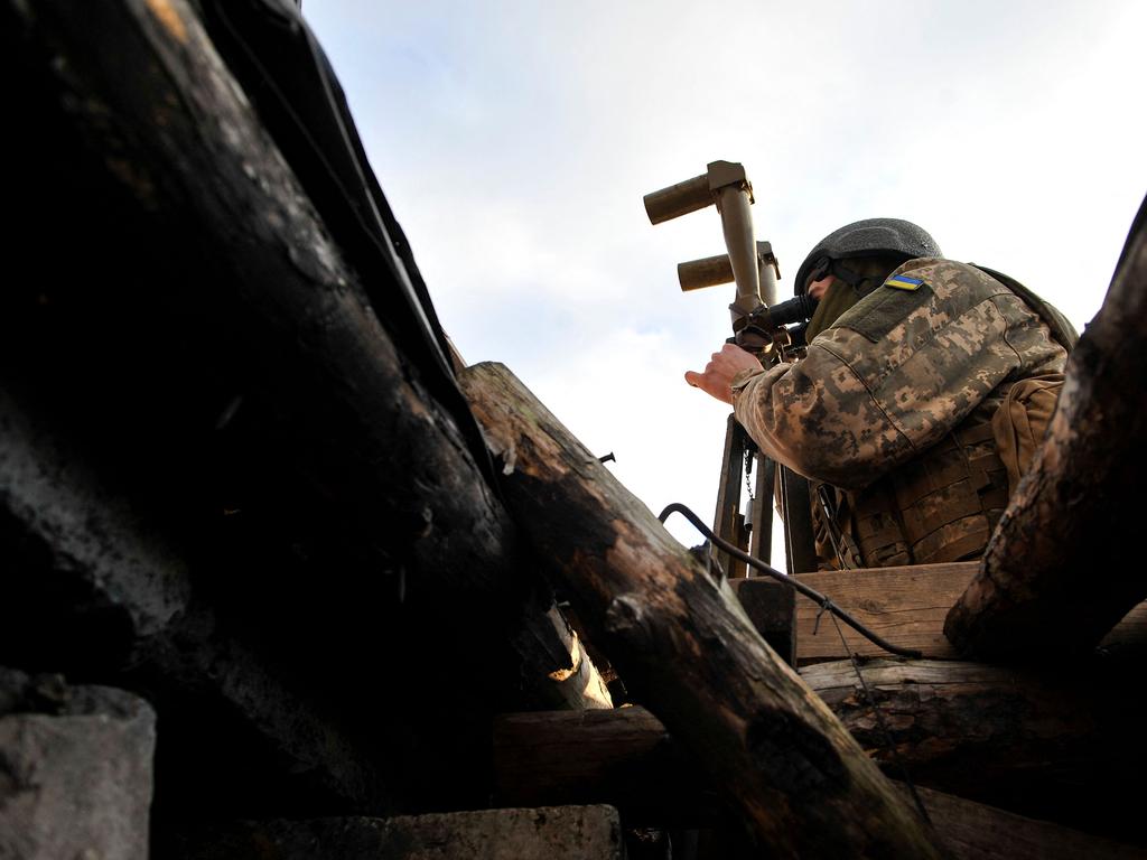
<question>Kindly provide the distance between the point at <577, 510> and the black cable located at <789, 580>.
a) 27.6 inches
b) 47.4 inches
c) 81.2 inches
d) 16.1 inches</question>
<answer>d) 16.1 inches</answer>
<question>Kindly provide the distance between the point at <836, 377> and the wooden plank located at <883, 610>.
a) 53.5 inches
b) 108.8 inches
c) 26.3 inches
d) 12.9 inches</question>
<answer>c) 26.3 inches</answer>
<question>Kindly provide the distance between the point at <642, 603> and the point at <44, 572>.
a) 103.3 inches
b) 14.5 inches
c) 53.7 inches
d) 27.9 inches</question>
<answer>d) 27.9 inches</answer>
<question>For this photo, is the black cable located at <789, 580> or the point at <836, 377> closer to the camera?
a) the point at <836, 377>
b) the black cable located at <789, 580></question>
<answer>b) the black cable located at <789, 580></answer>
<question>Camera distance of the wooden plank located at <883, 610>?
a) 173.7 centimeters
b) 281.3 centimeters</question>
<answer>a) 173.7 centimeters</answer>
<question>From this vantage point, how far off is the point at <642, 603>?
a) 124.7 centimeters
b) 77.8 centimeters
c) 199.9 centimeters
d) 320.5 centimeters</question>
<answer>a) 124.7 centimeters</answer>
